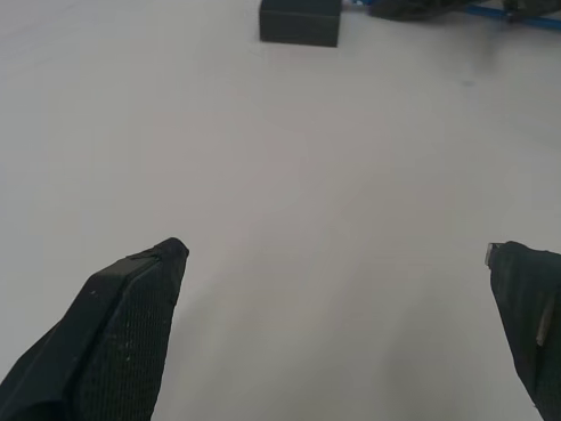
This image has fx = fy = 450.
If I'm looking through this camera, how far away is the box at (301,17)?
around 9.3 in
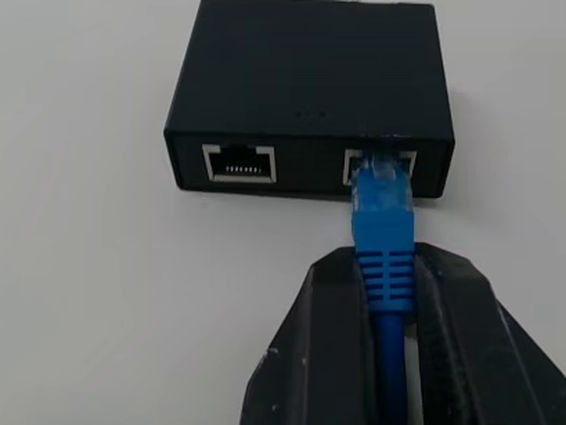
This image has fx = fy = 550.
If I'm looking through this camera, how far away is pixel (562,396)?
around 2.3 in
